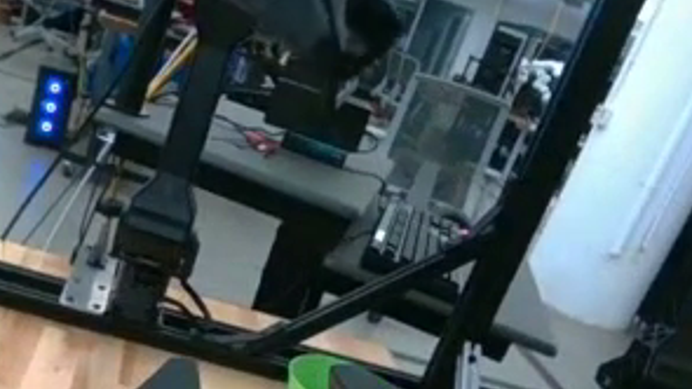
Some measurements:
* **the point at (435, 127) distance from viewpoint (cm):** 147.7
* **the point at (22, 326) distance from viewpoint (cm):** 50.5
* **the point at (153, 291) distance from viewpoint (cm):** 56.3
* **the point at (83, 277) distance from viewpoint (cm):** 55.8
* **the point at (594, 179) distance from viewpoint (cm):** 288.0
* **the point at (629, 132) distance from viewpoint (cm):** 283.1
